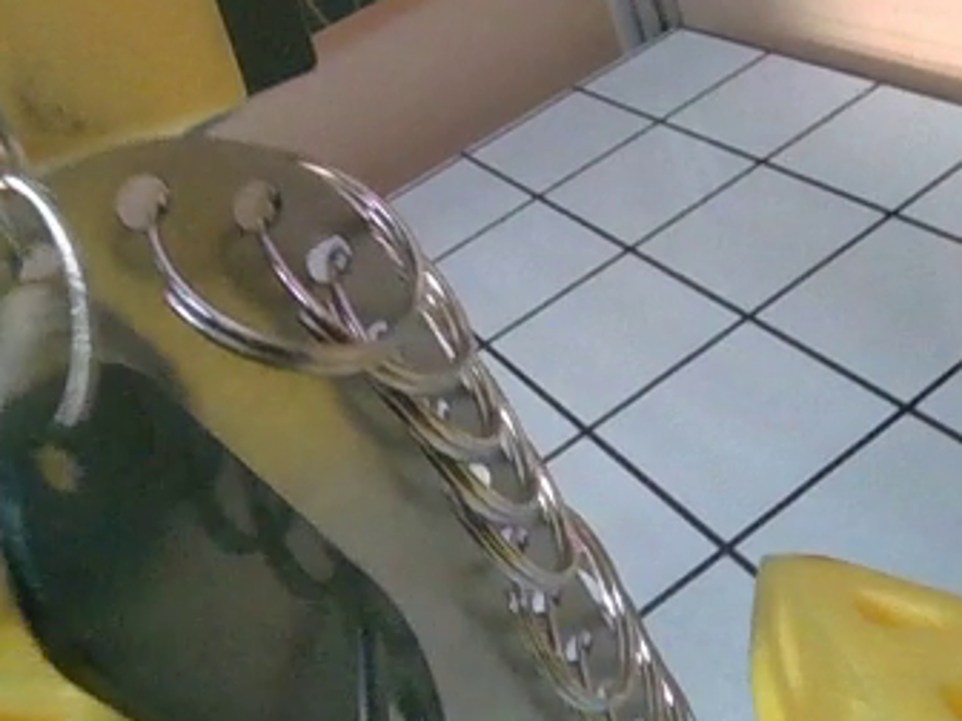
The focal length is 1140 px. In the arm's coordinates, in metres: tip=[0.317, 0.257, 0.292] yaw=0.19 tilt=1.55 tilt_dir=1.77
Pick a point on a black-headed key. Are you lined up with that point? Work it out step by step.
Black-headed key: pixel (216, 607)
Spot straight below the gripper: below the image
Error right in the image ≈ -0.011 m
Error up in the image ≈ -0.017 m (measured parallel to the ground, though from here the point appears above the landing spot)
Image right, in the arm's axes = (cos(yaw), sin(yaw)) = (cos(0.19), sin(0.19)) = (0.982, 0.189)
Image up, in the arm's axes = (-sin(yaw), cos(yaw)) = (-0.189, 0.982)
Move = error right × image right + error up × image up = -0.011 × (0.982, 0.189) + (-0.017) × (-0.189, 0.982) = (-0.008, -0.019) m
Target = tip + move = (0.317, 0.257) + (-0.008, -0.019) = (0.309, 0.238) m
Length of the move = √((-0.008)² + (-0.019)²) = 0.021 m
Lined up (within 0.02 m)? 0.021 ≥ 0.02, so no
